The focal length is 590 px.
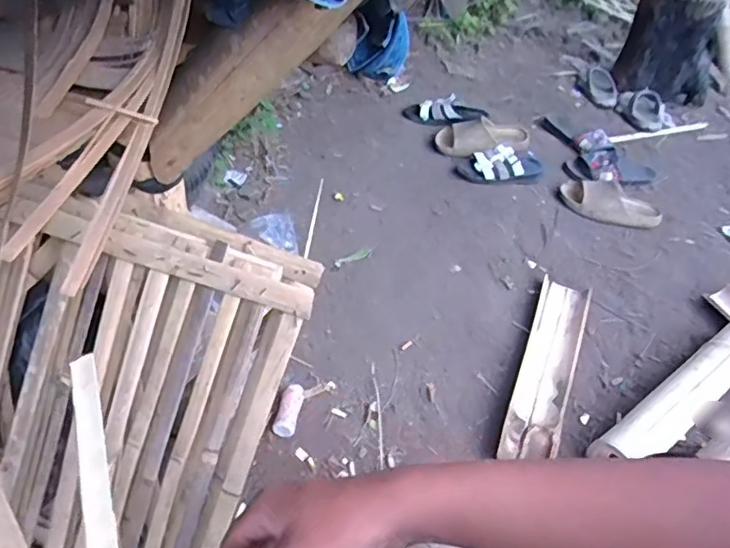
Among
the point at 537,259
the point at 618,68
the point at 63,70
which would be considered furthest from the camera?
the point at 618,68

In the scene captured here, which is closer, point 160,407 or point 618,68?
point 160,407

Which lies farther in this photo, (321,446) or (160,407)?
(321,446)

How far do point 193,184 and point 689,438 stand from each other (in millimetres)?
1066

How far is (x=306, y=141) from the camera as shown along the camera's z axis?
5.166 feet

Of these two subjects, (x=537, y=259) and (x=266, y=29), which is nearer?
(x=266, y=29)

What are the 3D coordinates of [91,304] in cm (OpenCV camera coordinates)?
(-32.3, 3.6, 69.4)

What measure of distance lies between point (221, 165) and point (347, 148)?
0.333 meters

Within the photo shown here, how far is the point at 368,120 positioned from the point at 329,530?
55.90 inches

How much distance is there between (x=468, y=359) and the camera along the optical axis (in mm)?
1141

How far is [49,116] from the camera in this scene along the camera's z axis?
0.413 m

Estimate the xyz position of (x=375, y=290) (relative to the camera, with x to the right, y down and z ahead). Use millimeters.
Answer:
(22, 35, 1242)

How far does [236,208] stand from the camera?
1.360 meters

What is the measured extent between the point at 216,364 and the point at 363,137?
3.391 feet

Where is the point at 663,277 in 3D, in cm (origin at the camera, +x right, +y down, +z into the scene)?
(71.0, 0.9, 139.6)

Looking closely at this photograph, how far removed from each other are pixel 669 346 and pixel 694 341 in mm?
54

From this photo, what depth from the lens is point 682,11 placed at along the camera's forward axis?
1823mm

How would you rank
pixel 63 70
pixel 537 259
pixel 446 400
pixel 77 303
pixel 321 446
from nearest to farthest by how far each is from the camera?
pixel 63 70 → pixel 77 303 → pixel 321 446 → pixel 446 400 → pixel 537 259

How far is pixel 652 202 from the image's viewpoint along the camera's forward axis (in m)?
1.527

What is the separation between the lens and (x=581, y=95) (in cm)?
197.9

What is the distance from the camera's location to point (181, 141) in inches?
25.85

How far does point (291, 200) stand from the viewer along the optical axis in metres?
1.434

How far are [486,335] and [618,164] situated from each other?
763mm
